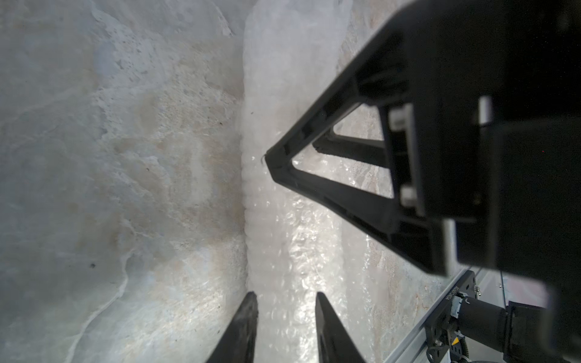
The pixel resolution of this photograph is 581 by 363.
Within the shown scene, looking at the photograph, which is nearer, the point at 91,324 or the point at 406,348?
the point at 91,324

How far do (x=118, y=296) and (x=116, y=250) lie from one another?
27mm

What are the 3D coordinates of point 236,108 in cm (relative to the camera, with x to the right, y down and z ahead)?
(-4.1, -5.9, 16.9)

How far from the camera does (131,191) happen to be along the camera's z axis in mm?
132

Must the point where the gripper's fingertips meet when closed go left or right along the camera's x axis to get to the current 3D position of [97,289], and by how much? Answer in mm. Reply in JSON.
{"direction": "left", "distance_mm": 114}

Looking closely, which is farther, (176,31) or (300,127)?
(176,31)

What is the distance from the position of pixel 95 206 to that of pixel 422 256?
16.9 centimetres

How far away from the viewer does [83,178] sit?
12.0 cm

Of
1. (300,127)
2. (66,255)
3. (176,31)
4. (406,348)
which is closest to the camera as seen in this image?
(300,127)

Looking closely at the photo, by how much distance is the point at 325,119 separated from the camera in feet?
0.262

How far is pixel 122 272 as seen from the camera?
12.8cm

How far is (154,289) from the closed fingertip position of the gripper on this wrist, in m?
0.099

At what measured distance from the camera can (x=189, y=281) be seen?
0.485ft

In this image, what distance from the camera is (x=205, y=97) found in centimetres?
15.7

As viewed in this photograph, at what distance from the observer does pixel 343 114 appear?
0.236 feet

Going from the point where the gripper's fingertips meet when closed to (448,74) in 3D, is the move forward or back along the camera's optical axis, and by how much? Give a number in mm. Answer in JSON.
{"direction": "back", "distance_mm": 58}

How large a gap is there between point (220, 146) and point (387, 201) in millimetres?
128

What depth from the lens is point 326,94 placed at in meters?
0.074

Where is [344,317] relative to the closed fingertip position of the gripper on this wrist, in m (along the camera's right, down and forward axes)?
(0.062, 0.081, 0.120)

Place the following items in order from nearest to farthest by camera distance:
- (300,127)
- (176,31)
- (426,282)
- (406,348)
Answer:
(300,127) → (176,31) → (406,348) → (426,282)

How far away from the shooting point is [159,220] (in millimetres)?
139

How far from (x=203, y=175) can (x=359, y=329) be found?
23.9 cm

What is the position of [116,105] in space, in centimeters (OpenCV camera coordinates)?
(-10.8, -4.7, 12.9)

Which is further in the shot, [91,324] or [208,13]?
[208,13]

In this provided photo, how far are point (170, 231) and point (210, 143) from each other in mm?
66

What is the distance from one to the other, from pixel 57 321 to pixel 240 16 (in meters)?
0.231

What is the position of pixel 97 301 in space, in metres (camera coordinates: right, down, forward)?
(-0.114, 0.066, 0.122)
